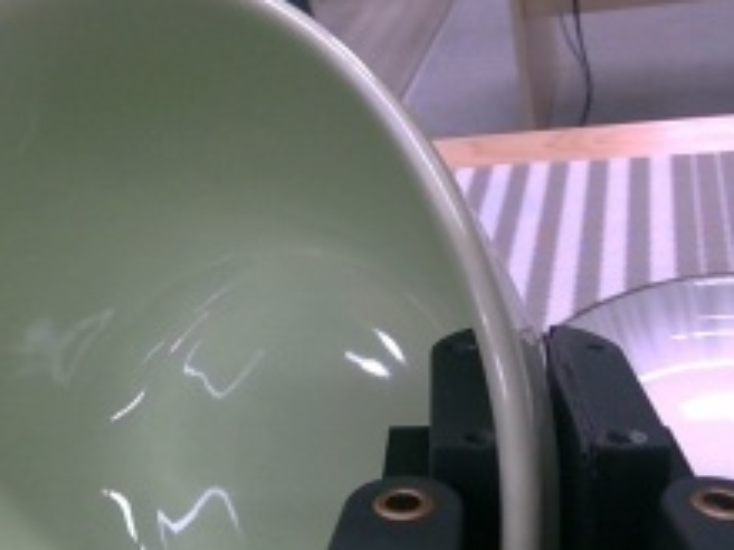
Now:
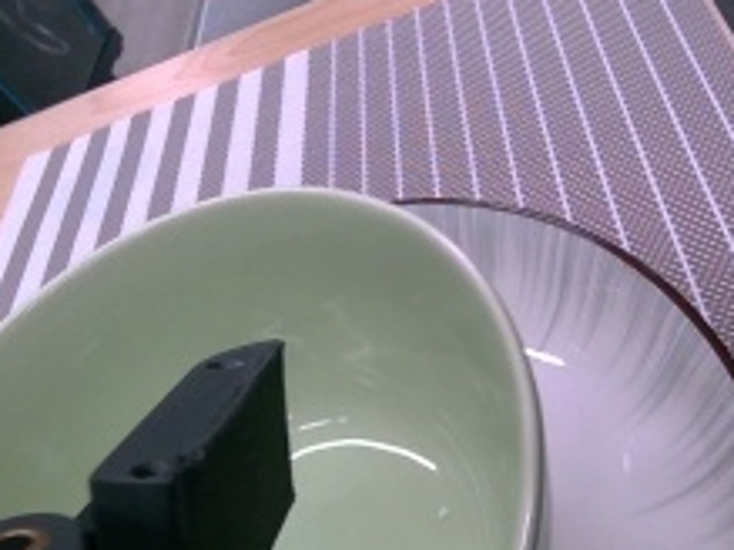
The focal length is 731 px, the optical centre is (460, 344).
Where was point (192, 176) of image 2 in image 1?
[575, 220]
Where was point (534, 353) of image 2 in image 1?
out of view
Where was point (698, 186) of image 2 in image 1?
out of view
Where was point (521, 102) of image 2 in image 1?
out of view
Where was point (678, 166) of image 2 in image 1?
out of view
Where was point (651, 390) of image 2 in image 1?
out of view
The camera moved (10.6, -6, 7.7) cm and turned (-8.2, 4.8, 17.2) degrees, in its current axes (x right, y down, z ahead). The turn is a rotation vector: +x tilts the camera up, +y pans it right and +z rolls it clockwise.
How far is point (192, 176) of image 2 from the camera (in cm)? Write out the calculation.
In image 1: (575, 220)
Lens distortion: small
Corrected for the turn = (575, 220) rotated by (8.2, -4.8, -17.2) degrees = (458, 91)
Shift in x = 458 - 192 = 266 px
Pixels from centre = 458 - 460 = -2 px
Depth = (focal length × move right - pixels from centre × move ahead) / shift = (731 × 10.6 - (-2) × 7.7) / 266 = (7748.6 - (-15.4)) / 266 = 7764 / 266 = 29.2 cm
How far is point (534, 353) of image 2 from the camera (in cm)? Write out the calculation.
In image 1: out of view, so can't triangulate
Depth ≈ 17.6 cm
